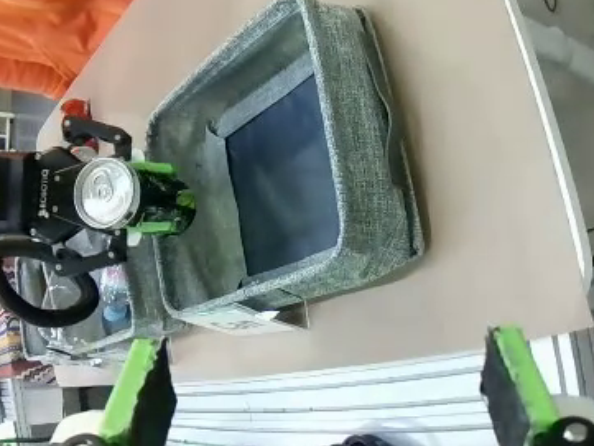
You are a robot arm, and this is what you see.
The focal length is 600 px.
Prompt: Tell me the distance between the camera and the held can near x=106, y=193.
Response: About 17.5 inches from the camera.

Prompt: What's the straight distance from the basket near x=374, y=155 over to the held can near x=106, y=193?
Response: It comes to 8.2 inches.

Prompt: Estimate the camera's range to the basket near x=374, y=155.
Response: Estimated at 16.6 inches.

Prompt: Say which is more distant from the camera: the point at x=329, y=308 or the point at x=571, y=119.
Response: The farther one is the point at x=571, y=119.

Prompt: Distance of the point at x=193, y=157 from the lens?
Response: That's 26.1 inches.

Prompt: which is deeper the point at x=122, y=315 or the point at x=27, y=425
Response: The point at x=27, y=425 is farther.

